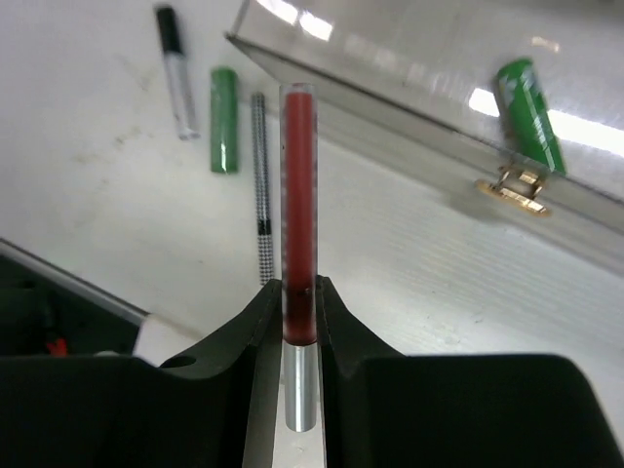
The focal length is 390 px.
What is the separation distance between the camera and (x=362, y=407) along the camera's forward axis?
0.115 feet

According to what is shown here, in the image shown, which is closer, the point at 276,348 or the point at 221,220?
the point at 276,348

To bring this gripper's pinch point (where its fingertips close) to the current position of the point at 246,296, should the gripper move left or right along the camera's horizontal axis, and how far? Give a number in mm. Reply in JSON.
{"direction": "left", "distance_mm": 43}

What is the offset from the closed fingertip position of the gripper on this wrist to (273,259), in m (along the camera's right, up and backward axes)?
(-0.023, 0.003, -0.118)

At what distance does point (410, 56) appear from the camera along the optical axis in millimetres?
237

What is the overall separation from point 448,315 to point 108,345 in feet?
0.828

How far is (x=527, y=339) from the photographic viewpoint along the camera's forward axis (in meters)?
0.235

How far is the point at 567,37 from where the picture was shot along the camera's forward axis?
218 mm

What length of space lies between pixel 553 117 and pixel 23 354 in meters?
0.391

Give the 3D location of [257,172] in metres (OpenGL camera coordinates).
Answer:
(-0.038, 0.044, -0.264)

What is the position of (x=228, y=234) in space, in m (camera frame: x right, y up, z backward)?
(-0.060, 0.002, -0.273)

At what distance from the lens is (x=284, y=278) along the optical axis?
0.132 m

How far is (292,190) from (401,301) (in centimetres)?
15.2

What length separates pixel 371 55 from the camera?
24.2 centimetres

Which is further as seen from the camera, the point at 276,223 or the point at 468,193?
the point at 276,223

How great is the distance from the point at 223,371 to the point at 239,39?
25.3 centimetres

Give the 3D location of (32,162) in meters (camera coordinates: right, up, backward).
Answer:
(-0.226, 0.060, -0.306)

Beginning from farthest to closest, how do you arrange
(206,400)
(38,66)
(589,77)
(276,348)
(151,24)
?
(38,66)
(151,24)
(589,77)
(276,348)
(206,400)

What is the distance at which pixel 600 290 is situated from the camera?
225 millimetres

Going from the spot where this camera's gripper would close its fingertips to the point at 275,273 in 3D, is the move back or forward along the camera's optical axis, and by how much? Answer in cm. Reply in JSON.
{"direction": "forward", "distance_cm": 11.9}

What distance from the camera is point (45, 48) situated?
0.295 m

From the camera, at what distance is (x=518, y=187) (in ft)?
0.646

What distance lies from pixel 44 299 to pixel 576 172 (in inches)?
14.96

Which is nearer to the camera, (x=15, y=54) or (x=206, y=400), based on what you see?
(x=206, y=400)

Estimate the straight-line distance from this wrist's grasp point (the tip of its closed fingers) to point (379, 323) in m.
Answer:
0.122

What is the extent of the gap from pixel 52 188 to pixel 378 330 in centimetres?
27.5

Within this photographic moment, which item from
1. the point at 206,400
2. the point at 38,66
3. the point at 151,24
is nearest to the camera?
the point at 206,400
